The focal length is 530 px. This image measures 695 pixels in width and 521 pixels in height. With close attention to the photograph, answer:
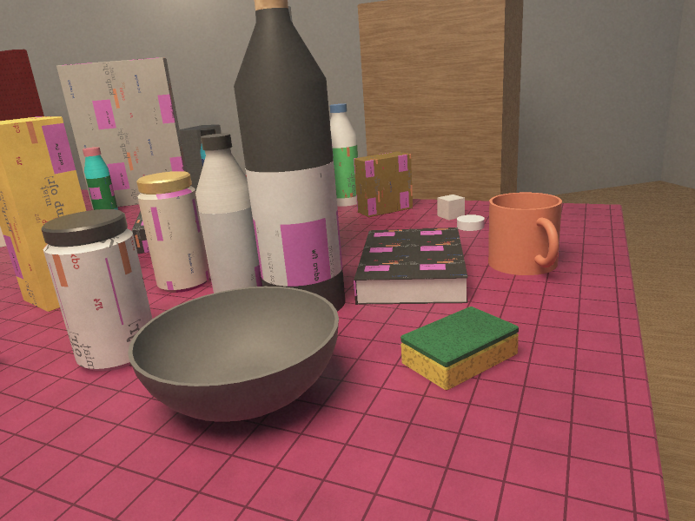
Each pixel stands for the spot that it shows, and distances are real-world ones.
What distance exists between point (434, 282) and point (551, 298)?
12.2 centimetres

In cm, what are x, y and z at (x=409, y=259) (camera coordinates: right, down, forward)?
(7.1, -0.1, 60.4)

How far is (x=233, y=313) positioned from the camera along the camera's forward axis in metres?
0.483

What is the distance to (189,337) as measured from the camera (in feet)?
1.512

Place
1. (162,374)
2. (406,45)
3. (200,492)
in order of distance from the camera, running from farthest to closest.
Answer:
(406,45)
(162,374)
(200,492)

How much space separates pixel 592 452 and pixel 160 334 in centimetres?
33.4

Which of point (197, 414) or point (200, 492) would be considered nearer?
point (200, 492)

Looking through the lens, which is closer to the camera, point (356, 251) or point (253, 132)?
point (253, 132)

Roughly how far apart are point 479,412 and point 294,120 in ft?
0.955

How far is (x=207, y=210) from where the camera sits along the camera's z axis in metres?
0.541

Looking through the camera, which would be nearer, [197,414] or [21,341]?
[197,414]

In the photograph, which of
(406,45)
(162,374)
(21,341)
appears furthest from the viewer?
(406,45)

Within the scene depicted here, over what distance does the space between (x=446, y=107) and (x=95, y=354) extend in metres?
1.624

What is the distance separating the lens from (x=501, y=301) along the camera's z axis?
549 mm

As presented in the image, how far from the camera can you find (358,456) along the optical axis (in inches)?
13.74

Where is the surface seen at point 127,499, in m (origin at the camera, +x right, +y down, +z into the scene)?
(-0.137, 0.149, 0.328)

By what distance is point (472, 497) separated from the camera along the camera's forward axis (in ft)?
1.013

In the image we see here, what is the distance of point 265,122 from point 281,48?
6.6cm

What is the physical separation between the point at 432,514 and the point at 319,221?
0.953 feet

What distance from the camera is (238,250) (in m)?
0.555

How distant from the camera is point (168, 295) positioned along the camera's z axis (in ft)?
2.079

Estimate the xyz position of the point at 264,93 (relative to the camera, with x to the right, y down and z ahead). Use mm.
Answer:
(-73, -147, 464)

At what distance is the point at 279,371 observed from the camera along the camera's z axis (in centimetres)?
34.6
